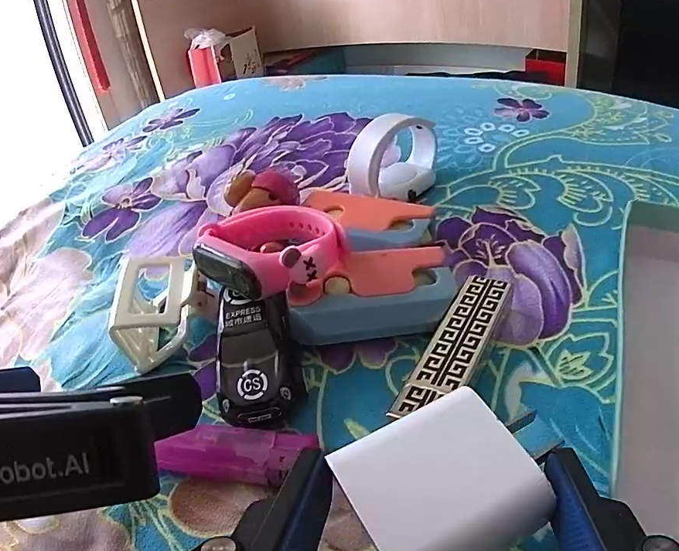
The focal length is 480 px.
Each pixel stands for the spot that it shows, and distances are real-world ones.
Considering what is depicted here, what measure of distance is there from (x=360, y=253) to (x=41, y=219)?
12.51 inches

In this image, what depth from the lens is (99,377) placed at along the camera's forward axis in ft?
0.686

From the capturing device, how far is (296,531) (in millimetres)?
85

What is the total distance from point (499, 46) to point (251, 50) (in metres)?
0.777

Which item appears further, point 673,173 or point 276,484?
point 673,173

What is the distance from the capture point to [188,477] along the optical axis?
0.523 feet

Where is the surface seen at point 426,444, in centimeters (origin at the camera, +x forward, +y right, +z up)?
(10.2, 1.9, -3.9)

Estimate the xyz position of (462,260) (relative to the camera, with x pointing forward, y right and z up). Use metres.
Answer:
(0.228, 0.060, 0.008)

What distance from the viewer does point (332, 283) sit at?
193mm

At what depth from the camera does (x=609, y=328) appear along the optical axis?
17.5 cm

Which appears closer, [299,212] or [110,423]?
[110,423]

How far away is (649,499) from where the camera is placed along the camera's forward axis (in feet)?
0.374

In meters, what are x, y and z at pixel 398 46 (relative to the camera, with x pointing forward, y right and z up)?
(1.611, 0.182, 0.855)

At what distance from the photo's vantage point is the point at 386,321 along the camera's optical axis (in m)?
0.184

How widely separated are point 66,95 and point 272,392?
1703 millimetres

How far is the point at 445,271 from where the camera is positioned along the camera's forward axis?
19.9 cm

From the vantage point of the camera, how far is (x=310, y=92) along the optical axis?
45.7 centimetres

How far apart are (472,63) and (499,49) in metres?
0.122

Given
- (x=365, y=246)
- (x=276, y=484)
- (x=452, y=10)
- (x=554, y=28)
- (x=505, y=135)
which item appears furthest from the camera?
(x=452, y=10)

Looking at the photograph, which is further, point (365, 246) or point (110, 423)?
point (365, 246)

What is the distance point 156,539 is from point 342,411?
0.086 m

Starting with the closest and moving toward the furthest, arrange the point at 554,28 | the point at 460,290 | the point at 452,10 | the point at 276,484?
1. the point at 276,484
2. the point at 460,290
3. the point at 554,28
4. the point at 452,10
